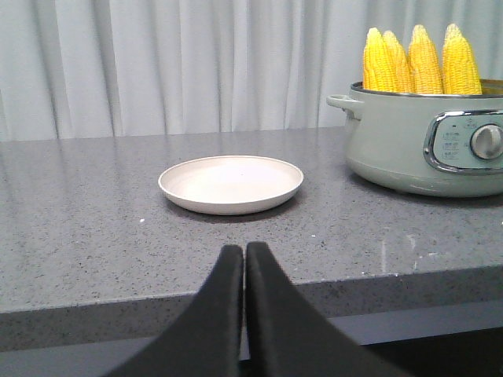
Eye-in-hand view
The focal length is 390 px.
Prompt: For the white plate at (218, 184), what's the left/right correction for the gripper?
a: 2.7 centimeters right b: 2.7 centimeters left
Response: b: 2.7 centimeters left

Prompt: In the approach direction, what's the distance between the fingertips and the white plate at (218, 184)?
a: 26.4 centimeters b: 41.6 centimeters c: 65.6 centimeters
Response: b: 41.6 centimeters

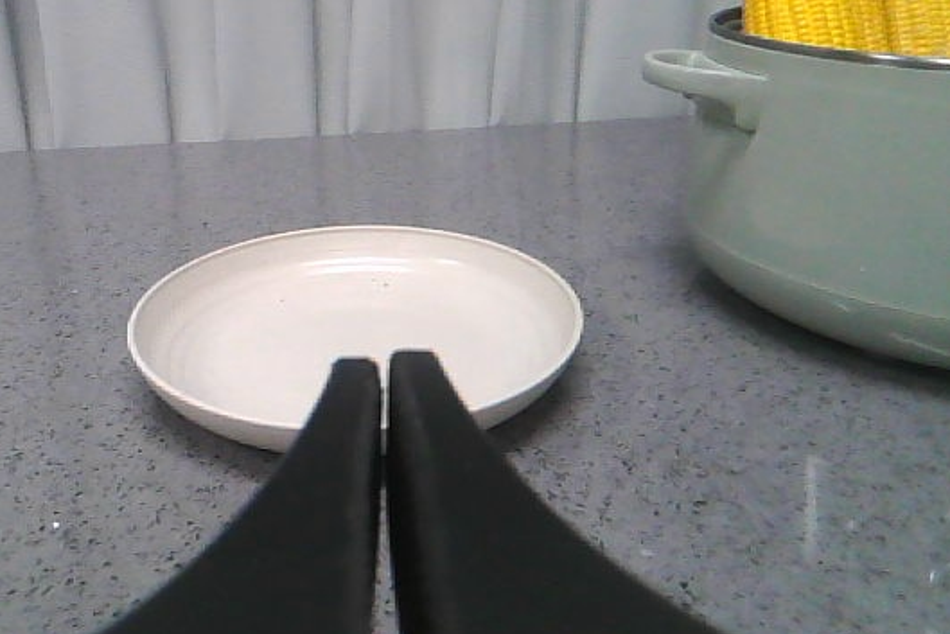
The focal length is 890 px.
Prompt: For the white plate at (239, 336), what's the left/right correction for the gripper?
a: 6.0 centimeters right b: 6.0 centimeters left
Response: b: 6.0 centimeters left

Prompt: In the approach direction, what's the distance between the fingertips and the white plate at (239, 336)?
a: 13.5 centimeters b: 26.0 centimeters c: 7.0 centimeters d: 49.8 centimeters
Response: b: 26.0 centimeters

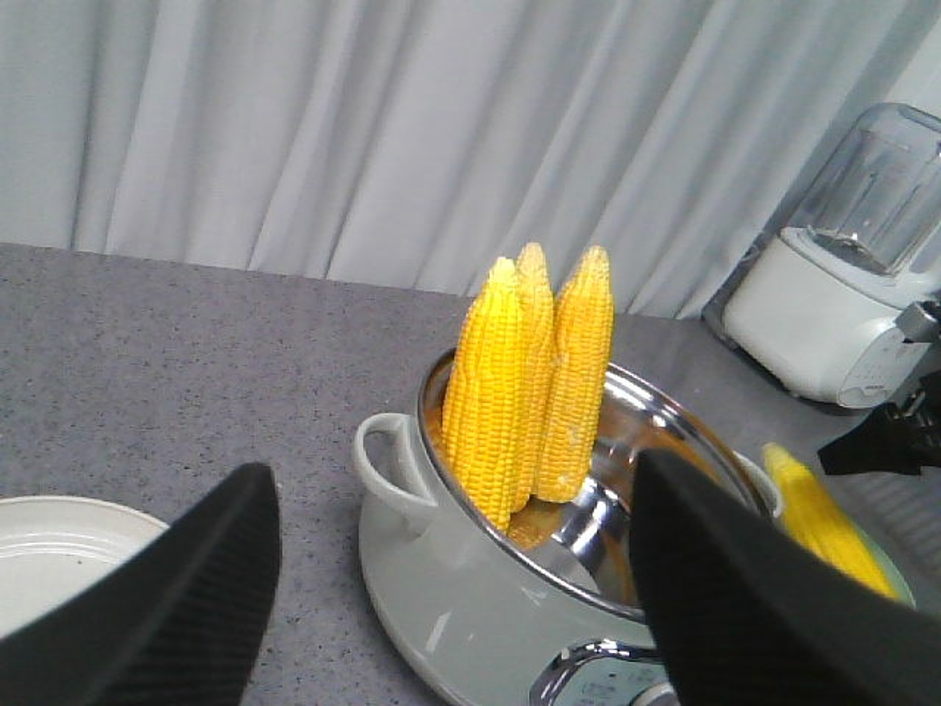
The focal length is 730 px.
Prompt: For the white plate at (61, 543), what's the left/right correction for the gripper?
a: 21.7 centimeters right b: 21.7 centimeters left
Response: b: 21.7 centimeters left

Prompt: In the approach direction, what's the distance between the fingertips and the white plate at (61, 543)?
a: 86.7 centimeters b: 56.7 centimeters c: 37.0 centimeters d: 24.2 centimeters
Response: d: 24.2 centimeters

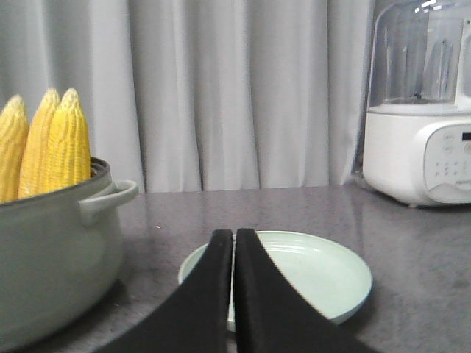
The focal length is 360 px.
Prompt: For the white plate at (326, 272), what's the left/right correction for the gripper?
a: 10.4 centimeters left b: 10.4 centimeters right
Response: b: 10.4 centimeters right

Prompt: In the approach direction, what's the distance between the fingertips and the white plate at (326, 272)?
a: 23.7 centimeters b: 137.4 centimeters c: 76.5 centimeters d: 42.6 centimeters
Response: a: 23.7 centimeters

